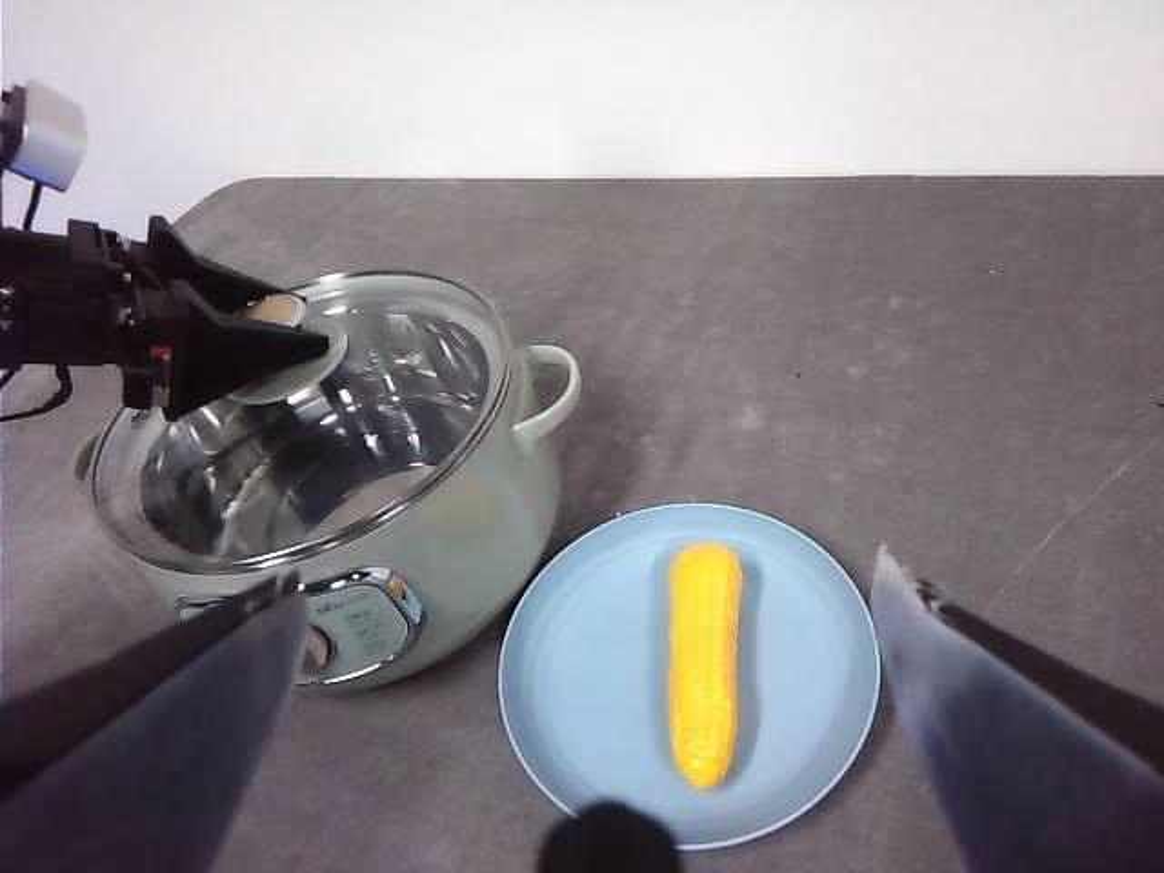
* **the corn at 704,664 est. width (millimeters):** 35
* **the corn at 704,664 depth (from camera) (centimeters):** 41.0
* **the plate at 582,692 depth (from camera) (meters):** 0.448
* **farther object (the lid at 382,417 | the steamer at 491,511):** lid
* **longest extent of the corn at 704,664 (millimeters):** 129
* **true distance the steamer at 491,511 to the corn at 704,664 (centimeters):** 13.5
